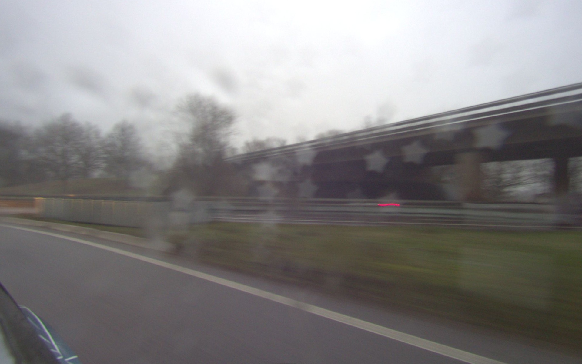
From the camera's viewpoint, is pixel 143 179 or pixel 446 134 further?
pixel 143 179

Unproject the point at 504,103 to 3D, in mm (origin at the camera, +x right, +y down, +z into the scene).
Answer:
(14189, -4886, 19638)

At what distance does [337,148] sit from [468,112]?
1521cm

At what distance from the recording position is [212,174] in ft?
157

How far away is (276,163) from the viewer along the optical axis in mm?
45461

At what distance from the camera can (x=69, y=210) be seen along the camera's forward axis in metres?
11.1

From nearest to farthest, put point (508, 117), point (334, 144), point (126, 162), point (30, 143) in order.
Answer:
point (508, 117) → point (334, 144) → point (126, 162) → point (30, 143)

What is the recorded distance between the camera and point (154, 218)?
361 inches

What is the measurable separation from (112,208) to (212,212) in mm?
3581

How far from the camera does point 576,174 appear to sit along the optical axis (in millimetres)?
22700

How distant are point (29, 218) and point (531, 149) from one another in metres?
37.9

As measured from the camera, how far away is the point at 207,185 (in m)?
44.1

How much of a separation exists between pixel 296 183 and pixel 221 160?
12.0m

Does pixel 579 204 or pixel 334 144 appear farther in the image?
pixel 334 144

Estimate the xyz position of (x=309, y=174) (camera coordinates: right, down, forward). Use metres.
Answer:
(3.63, -0.93, 46.92)

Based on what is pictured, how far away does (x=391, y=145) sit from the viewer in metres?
29.1

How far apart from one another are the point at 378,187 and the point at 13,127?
7095 cm

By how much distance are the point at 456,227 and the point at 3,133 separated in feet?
276

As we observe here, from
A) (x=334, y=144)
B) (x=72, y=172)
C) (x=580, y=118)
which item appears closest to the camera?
(x=580, y=118)

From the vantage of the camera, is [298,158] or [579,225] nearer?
[579,225]

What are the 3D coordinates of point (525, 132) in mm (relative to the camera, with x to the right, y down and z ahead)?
(15840, -3104, 20053)

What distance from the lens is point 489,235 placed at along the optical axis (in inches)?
271

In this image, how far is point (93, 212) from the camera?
10.6 metres
